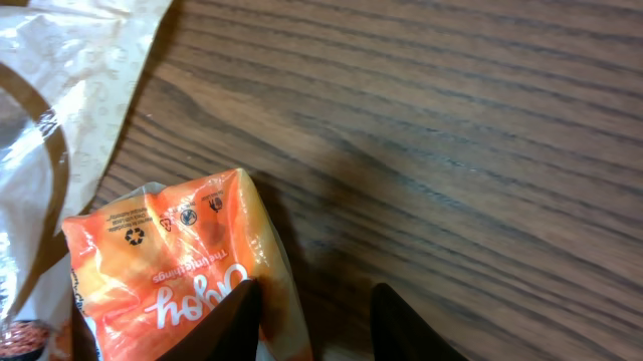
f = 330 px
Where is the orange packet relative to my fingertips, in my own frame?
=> 4.4 centimeters left, 1.3 centimeters up and 0.8 centimeters forward.
